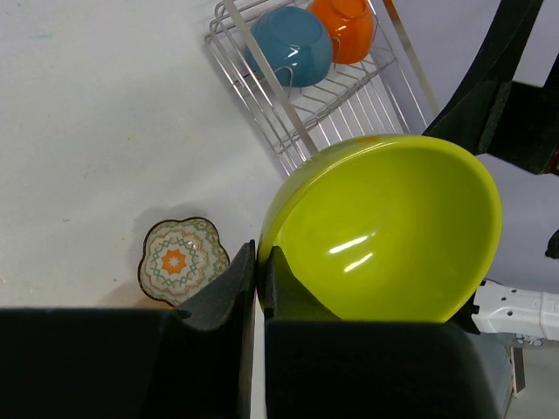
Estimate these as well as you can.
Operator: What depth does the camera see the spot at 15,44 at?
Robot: 31.5 centimetres
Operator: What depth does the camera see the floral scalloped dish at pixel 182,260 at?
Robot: 38.6 centimetres
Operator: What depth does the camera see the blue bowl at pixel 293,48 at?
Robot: 40.2 centimetres
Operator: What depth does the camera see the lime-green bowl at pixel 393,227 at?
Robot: 17.9 centimetres
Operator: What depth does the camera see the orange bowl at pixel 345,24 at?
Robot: 46.4 centimetres
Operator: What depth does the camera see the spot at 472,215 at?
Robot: 15.3 centimetres
